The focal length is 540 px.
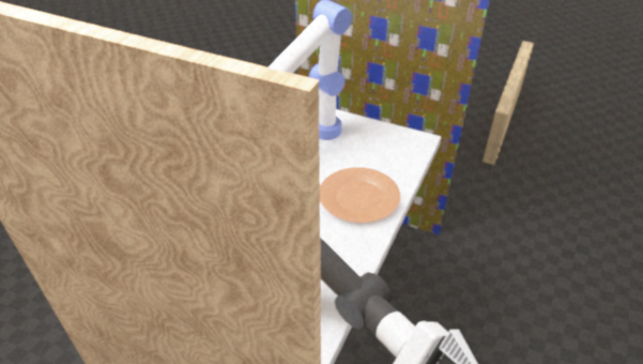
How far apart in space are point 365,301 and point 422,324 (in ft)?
0.39

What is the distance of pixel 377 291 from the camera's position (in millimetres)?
905

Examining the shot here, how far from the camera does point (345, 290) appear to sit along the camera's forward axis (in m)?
0.90

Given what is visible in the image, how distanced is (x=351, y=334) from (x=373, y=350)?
3.57 inches

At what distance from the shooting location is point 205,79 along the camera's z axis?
51.7 cm

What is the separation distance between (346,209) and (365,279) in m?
0.29

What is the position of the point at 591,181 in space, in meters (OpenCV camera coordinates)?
(1.164, -0.002, 2.268)

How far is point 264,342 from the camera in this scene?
0.80m

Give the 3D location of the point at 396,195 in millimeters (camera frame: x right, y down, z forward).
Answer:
(171, 31, 1210)

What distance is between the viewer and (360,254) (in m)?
1.09

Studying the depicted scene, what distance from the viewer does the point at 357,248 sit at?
1.11 metres

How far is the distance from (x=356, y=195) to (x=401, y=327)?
438 millimetres

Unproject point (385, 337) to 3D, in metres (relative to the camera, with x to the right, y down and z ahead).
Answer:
(0.103, 0.249, 0.843)

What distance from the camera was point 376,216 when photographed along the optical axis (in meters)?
1.16

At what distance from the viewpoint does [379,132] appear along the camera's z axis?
1.41m

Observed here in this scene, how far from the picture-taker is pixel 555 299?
1.80m
